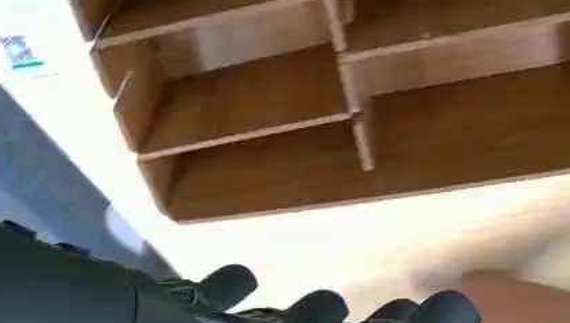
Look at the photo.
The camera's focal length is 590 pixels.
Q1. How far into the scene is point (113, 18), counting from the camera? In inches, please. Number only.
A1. 10.3

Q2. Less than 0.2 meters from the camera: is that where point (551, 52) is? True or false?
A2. False

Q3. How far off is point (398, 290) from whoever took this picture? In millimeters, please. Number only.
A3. 575

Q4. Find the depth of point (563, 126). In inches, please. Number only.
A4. 9.4

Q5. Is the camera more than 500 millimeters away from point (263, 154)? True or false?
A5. False

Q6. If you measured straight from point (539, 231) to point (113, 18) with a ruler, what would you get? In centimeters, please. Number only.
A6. 37.9

